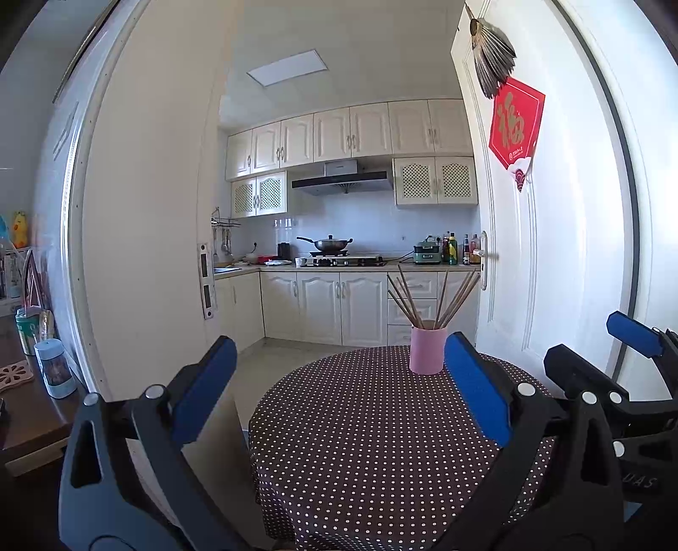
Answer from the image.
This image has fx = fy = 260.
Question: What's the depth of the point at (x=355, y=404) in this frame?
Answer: 0.4 meters.

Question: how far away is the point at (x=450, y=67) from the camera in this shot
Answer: 1.5 meters.

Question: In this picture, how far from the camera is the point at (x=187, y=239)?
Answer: 0.4 meters.

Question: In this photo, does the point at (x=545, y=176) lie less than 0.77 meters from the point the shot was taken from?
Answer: Yes.

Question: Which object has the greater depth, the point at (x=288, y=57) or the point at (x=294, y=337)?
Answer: The point at (x=294, y=337).

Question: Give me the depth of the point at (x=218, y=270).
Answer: 2.2 meters.

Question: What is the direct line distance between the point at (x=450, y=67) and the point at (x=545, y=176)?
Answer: 1.6 meters.

